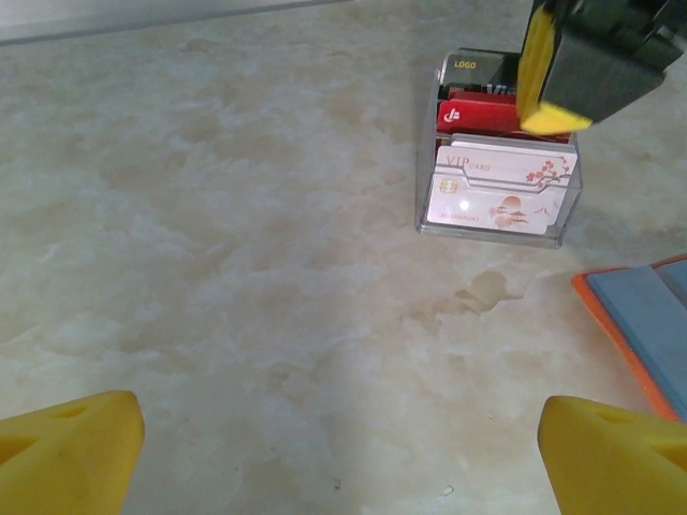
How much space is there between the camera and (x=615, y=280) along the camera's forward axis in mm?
264

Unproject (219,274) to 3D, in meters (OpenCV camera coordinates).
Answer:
(-0.080, 0.009, 0.291)

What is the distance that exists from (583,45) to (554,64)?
0.014 metres

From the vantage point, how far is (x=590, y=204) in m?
0.334

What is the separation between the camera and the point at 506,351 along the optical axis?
262 mm

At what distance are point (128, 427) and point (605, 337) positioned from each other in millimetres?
282

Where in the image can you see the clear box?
(499,182)

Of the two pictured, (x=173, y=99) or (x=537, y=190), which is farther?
(x=173, y=99)

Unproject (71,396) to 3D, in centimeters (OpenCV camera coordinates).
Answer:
(-15.3, 7.8, 24.2)

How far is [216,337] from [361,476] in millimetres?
118

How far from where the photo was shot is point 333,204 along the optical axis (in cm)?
32.9

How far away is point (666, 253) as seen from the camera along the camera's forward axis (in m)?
0.307

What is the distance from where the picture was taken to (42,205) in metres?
0.324

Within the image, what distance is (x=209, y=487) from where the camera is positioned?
21.7 cm

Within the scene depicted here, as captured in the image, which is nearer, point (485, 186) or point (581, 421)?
point (581, 421)

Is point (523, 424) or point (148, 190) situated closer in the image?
point (523, 424)

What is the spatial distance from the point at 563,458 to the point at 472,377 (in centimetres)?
17.4

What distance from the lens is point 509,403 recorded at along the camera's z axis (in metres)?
0.244
